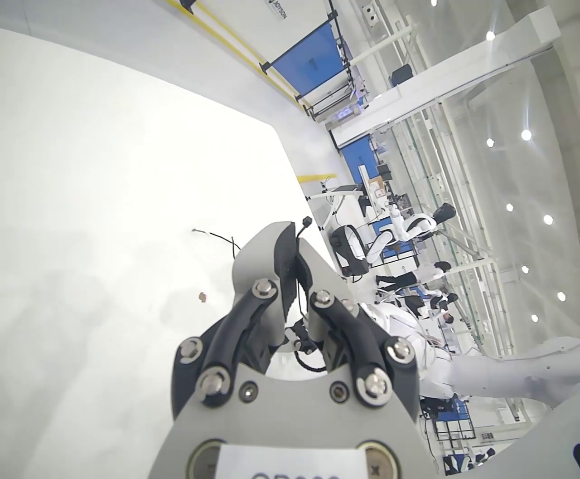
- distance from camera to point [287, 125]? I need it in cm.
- 313.1 cm
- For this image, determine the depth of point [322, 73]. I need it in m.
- 3.422 m
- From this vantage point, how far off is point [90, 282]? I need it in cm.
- 19.6 cm
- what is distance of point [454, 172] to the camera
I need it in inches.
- 187.6 in
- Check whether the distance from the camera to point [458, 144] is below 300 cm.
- No
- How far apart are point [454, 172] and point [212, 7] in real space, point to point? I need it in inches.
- 208.3 in
